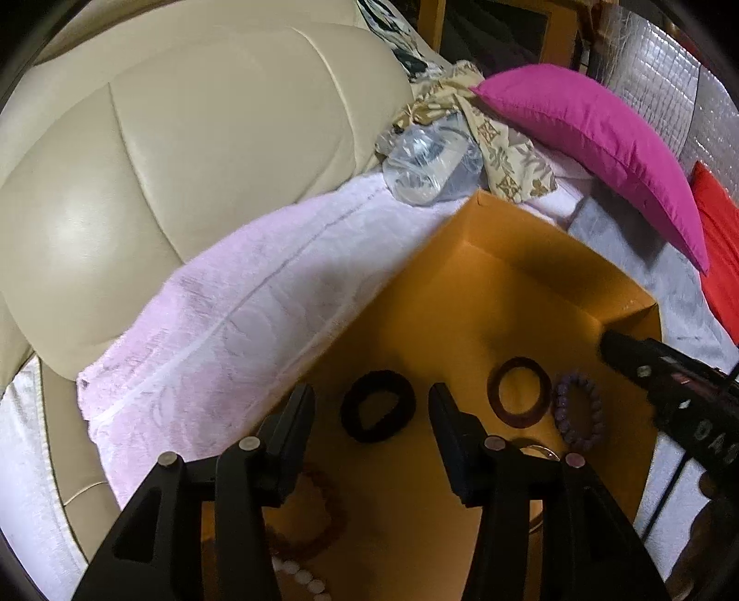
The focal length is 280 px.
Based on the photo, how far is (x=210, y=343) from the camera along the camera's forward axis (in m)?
0.198

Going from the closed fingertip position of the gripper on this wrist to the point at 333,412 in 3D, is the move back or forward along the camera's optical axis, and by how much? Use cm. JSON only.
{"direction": "forward", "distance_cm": 3.7}

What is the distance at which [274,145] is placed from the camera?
0.792 ft

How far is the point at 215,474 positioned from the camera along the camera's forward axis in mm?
66

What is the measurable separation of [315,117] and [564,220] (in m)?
0.364

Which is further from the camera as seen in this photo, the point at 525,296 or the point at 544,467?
the point at 525,296

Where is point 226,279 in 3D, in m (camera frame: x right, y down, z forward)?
(-0.127, -0.034, 0.229)

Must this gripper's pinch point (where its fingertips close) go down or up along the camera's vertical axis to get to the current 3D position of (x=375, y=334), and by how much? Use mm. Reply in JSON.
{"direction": "up", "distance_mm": 25}

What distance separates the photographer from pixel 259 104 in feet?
0.705

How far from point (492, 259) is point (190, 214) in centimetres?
28.3

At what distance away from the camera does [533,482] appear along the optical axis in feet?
0.199

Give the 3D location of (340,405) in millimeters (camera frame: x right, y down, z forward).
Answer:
(-18, 54, 169)

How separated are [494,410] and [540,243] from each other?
5.72 inches

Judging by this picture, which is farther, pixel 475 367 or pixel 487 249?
pixel 487 249

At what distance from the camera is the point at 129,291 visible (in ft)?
0.610

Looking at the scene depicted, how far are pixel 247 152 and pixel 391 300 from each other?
209 mm

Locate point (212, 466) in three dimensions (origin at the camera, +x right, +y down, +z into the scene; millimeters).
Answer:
(-48, 46, 69)

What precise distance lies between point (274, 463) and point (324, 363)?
6.9cm

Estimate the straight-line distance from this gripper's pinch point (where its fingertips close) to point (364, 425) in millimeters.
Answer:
43

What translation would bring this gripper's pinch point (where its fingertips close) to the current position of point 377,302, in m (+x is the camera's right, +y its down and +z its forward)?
(0.005, -0.043, 0.023)

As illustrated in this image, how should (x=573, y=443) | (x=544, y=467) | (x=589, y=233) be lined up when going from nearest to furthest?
(x=544, y=467), (x=573, y=443), (x=589, y=233)

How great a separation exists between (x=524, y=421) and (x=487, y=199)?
177 mm

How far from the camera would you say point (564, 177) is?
0.317 metres

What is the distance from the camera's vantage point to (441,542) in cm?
12.1

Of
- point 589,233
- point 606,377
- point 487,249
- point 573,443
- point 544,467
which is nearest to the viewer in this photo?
point 544,467

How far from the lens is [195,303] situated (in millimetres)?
206

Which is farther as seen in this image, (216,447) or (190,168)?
(190,168)
